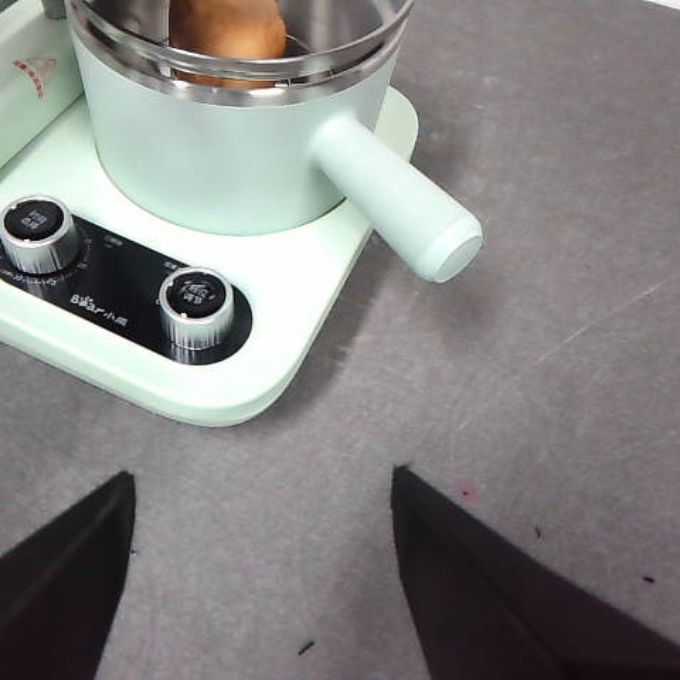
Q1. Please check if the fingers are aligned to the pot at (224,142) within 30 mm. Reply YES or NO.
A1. NO

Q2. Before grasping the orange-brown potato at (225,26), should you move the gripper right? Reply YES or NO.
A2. NO

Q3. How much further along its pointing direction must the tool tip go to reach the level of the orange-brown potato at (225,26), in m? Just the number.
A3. 0.216

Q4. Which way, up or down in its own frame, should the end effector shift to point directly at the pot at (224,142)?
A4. up

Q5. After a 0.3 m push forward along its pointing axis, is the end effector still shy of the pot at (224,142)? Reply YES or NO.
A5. NO

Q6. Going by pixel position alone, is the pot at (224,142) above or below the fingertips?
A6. above

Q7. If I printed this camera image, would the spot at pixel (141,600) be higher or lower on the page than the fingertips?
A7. lower

